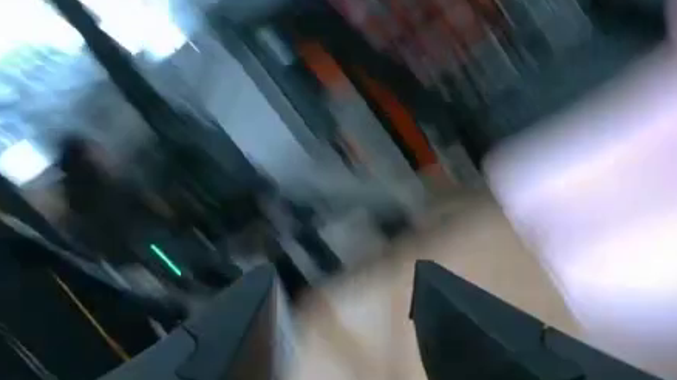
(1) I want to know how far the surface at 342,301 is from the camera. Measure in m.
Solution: 0.684 metres.
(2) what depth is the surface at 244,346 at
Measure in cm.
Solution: 7.0 centimetres.
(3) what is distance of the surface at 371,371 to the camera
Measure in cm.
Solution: 51.7 centimetres.
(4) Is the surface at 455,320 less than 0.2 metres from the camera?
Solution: Yes.
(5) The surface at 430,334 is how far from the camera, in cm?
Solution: 9.5 centimetres.
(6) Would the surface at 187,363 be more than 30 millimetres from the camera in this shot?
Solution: Yes.
